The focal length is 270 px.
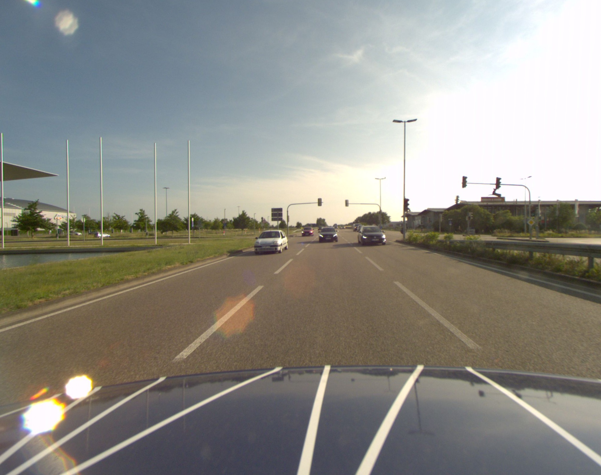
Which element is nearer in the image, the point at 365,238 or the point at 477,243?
the point at 477,243

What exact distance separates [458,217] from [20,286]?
66.0 m

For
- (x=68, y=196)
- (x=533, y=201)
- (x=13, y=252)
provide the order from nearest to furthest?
(x=13, y=252)
(x=68, y=196)
(x=533, y=201)

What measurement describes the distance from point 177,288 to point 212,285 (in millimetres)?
945

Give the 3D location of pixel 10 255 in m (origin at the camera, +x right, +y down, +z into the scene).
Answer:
(-28.06, 1.68, 30.12)

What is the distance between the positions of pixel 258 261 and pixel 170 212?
213 feet

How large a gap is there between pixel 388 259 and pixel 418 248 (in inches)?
235

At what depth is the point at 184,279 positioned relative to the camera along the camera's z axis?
10.0 meters

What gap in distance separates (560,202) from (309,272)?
73.8 metres

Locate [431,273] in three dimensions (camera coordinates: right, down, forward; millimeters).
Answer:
(4377, 1195, 8697)

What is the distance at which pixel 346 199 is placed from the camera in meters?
53.8

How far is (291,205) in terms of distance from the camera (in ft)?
153

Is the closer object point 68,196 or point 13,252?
point 13,252

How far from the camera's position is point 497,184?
82.7 feet

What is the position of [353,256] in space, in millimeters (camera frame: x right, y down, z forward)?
(2877, 987, 14337)

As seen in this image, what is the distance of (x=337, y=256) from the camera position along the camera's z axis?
14.5m

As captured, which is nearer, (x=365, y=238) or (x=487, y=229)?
(x=365, y=238)

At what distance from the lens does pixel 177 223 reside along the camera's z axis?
234ft

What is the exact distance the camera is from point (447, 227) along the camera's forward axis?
58.8 meters

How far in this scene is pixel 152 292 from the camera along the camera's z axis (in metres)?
8.14

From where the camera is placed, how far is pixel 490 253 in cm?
1002

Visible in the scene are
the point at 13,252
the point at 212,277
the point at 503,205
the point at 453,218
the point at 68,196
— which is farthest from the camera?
the point at 503,205

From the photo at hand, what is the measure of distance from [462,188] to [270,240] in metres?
20.8
